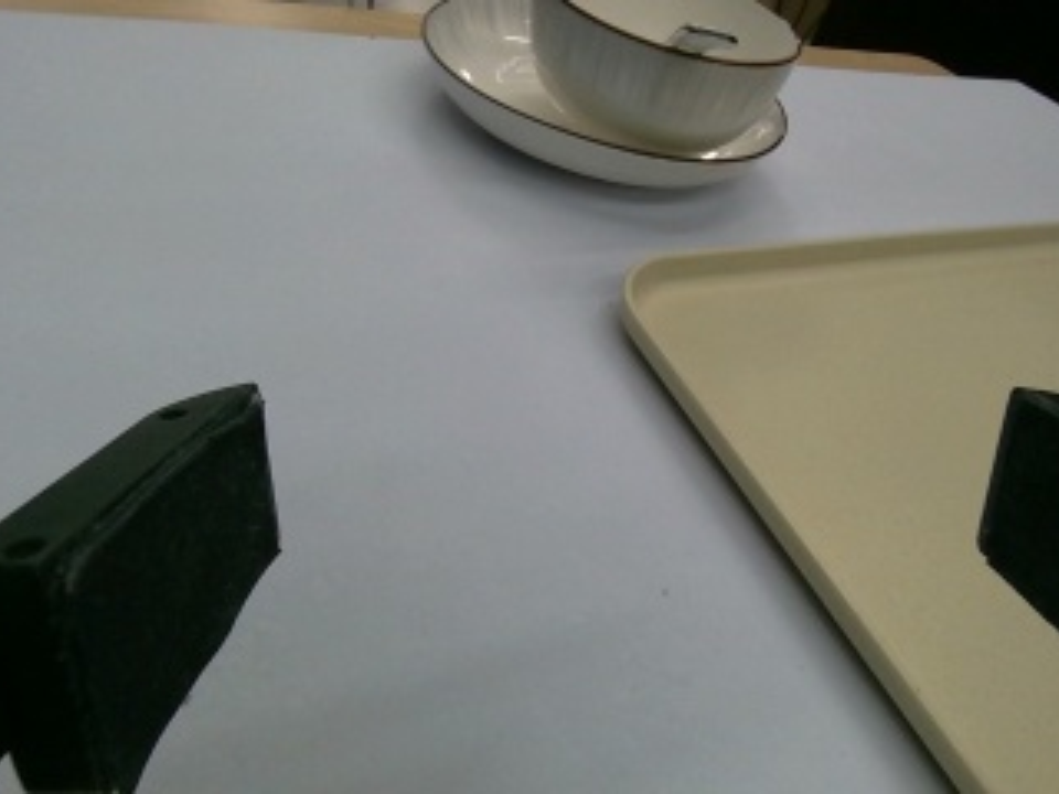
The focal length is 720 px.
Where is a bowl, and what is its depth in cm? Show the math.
Location: (673, 67)
Edge pixels: (541, 76), (785, 76)
Span in the image = 785 - 541 = 244 px
Physical span ~ 9.7 cm
Depth = focal length * physical span / span in the image = 720 * 9.7 / 244 = 28.6 cm
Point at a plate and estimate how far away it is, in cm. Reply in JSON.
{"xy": [481, 61], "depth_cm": 36.1}
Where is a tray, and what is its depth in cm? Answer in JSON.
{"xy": [842, 355], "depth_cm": 26.9}
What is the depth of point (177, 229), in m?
0.241
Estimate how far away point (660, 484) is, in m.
0.207
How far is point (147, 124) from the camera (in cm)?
28.2
